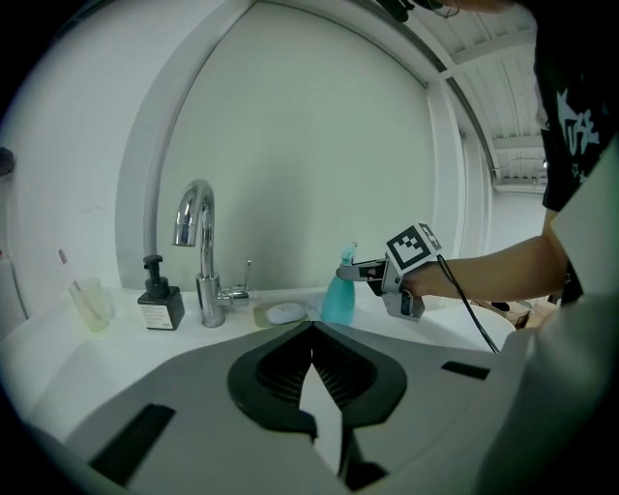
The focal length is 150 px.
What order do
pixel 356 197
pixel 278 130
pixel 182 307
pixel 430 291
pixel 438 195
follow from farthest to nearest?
1. pixel 438 195
2. pixel 356 197
3. pixel 278 130
4. pixel 182 307
5. pixel 430 291

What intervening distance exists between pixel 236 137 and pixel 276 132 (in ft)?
0.44

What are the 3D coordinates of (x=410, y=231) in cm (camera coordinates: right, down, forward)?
(15.9, -2.5, 20.5)

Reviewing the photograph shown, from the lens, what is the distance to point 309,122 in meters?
0.45

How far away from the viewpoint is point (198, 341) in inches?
7.86

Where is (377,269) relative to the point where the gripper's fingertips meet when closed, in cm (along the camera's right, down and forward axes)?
(11.9, -1.2, 15.0)

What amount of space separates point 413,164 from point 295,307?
0.90m

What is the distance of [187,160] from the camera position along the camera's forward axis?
32.7 cm

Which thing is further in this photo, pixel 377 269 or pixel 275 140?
pixel 275 140

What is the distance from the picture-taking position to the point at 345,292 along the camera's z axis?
32.2 cm

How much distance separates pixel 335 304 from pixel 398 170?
695 millimetres

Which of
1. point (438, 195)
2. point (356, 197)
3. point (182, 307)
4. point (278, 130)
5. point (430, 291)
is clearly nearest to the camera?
point (430, 291)

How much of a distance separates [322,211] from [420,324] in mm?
475

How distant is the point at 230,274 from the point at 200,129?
483 mm

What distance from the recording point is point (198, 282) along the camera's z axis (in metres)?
0.22

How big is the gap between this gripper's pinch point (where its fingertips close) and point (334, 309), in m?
0.24

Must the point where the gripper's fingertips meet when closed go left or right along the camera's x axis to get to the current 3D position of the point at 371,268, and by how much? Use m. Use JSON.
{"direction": "right", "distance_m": 0.110}

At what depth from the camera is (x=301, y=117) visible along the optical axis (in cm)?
43.5

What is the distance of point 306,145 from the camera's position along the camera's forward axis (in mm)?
460

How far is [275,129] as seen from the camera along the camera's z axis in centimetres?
41.1

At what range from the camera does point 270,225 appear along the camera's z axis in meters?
0.46

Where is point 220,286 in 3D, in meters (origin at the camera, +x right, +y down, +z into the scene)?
(-0.177, 0.077, 0.255)

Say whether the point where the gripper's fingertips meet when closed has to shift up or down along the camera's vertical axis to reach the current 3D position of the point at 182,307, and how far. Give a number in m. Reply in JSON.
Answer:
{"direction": "down", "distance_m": 0.074}

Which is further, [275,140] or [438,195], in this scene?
[438,195]

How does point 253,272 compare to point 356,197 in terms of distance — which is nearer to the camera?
point 253,272

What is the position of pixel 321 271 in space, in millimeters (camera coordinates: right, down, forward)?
(44, 91, 551)

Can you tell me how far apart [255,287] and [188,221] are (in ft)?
1.28
